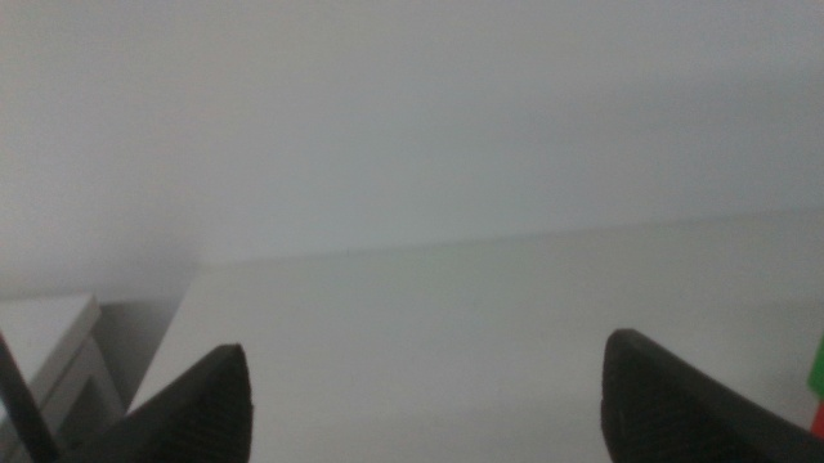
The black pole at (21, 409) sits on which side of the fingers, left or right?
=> Left.
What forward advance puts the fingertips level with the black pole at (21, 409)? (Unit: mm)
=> Approx. 253 mm.
